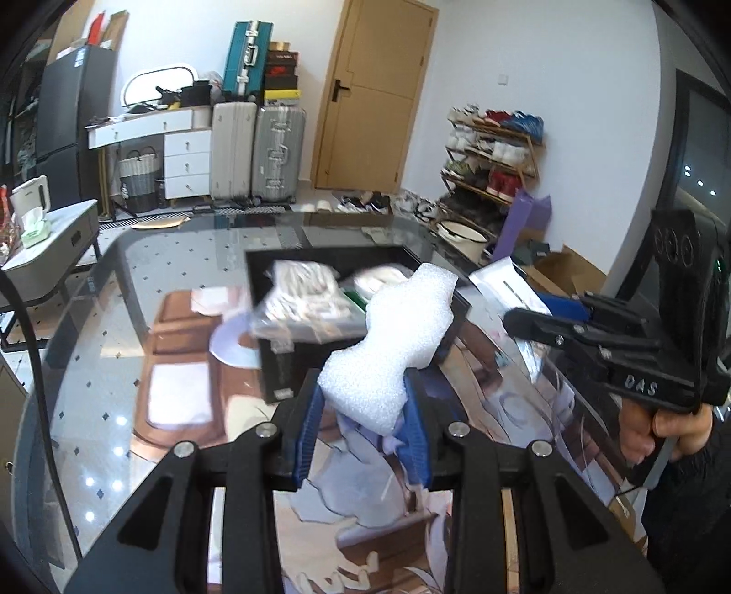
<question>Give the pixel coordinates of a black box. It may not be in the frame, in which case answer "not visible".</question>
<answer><293, 361></answer>
